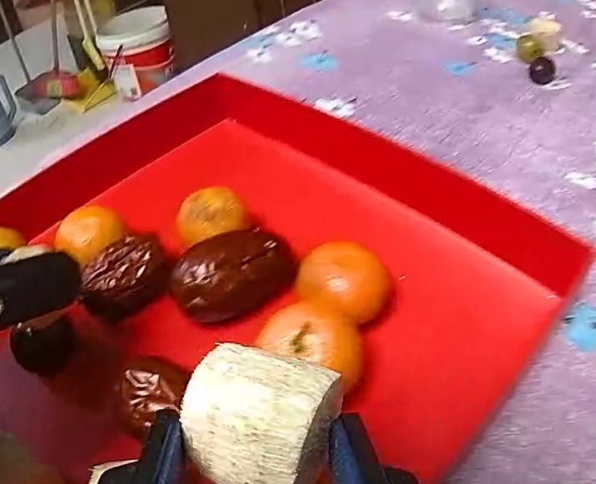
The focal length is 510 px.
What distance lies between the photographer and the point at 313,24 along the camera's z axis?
0.411m

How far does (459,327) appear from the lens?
0.642ft

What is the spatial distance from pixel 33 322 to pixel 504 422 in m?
0.185

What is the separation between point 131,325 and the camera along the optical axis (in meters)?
0.207

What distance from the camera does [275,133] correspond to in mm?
293

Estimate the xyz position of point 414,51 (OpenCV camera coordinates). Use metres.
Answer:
(0.094, -0.152, 0.380)

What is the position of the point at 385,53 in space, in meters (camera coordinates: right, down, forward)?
(0.070, -0.149, 0.379)

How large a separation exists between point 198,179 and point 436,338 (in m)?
0.155

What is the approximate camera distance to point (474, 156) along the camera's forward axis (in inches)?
10.91

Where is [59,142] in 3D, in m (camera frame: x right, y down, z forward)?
(-0.914, -0.405, 1.809)

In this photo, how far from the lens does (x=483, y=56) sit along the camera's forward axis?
0.370 metres

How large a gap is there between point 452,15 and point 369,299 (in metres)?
0.350

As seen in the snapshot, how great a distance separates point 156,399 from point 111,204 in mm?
146

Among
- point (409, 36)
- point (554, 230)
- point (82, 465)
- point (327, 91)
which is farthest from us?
point (409, 36)

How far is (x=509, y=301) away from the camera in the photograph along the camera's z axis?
7.96 inches

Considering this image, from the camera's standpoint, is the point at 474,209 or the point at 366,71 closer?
the point at 474,209

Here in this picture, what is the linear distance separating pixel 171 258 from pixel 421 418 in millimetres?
134

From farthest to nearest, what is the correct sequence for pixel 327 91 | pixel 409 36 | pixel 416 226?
pixel 409 36
pixel 327 91
pixel 416 226

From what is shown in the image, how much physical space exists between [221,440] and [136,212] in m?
0.181

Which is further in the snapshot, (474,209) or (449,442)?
(474,209)

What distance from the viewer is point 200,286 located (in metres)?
0.192

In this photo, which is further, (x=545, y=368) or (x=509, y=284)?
(x=509, y=284)

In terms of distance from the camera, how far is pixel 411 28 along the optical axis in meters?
0.415
